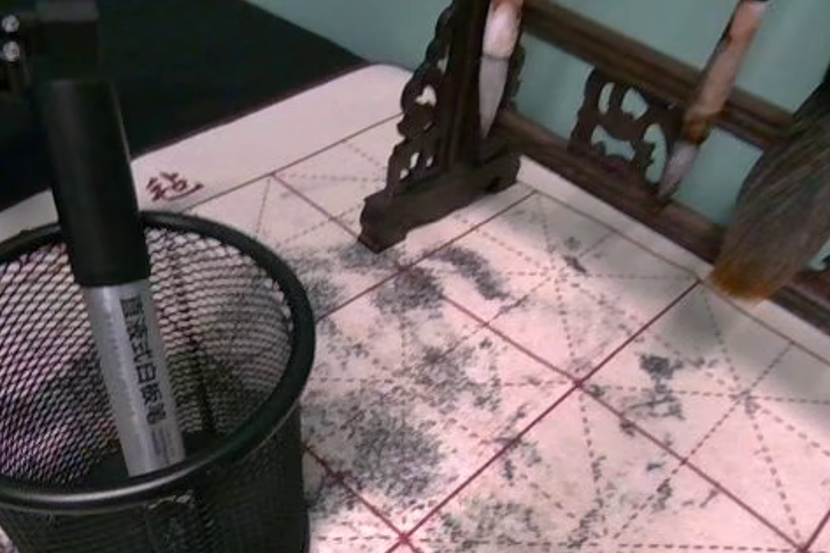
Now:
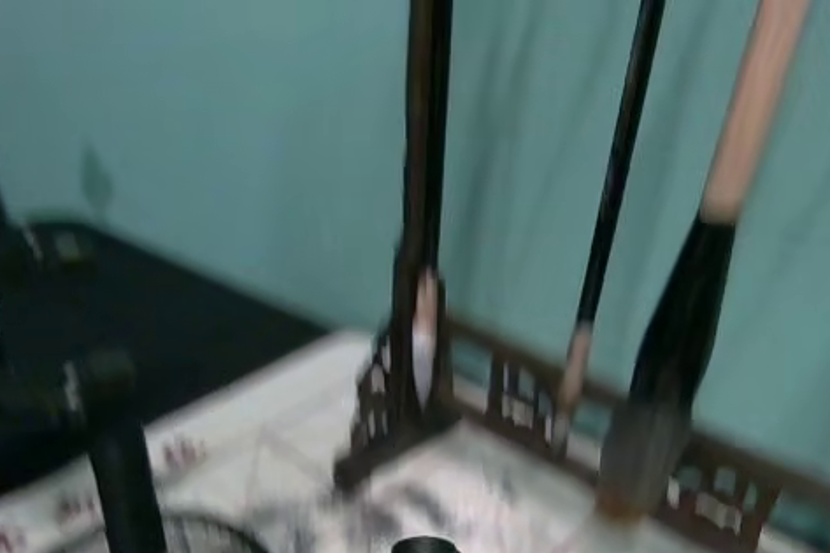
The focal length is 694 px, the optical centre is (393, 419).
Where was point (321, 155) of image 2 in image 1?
out of view
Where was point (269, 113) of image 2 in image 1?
out of view
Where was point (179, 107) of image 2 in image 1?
out of view
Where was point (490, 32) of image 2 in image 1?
out of view
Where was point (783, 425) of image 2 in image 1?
out of view
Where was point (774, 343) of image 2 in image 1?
out of view
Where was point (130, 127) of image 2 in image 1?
out of view
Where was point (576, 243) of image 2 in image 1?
hidden
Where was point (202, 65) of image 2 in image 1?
out of view
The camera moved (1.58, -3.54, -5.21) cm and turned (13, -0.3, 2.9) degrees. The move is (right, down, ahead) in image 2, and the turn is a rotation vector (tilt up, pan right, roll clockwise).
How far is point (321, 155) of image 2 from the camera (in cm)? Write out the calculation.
Match in image 1: out of view, so can't triangulate
Depth ≈ 50.3 cm
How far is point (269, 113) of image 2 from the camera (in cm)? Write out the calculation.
Match in image 1: out of view, so can't triangulate
Depth ≈ 51.5 cm
